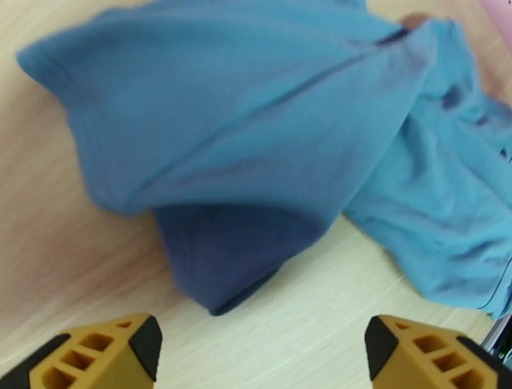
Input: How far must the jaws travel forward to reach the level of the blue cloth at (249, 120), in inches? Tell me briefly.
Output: 3.2 inches more.
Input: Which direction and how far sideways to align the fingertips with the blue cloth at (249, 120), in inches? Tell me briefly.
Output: Approximately 0.3 inches to the left.
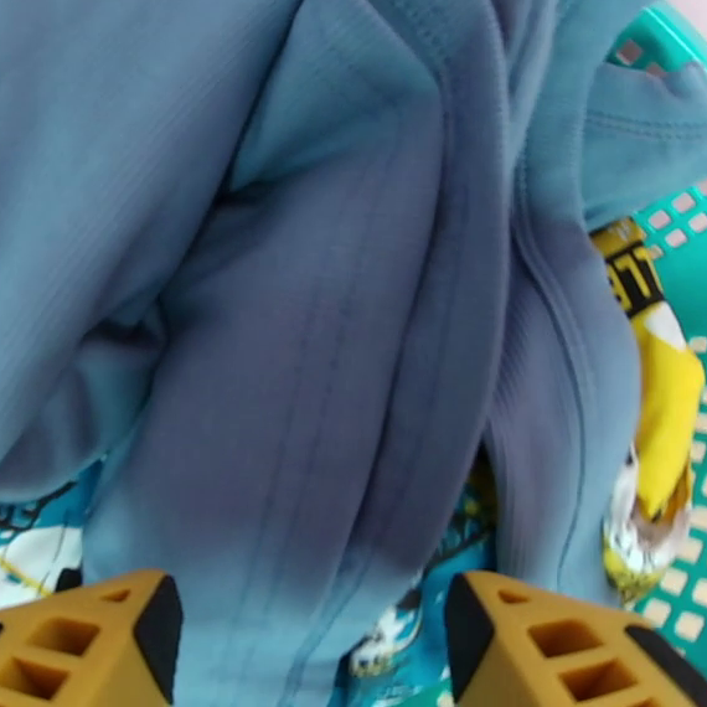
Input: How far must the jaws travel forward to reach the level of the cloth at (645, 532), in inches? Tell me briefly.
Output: 0.5 inches more.
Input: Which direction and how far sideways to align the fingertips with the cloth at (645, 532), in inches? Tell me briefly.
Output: Approximately 3.5 inches to the right.
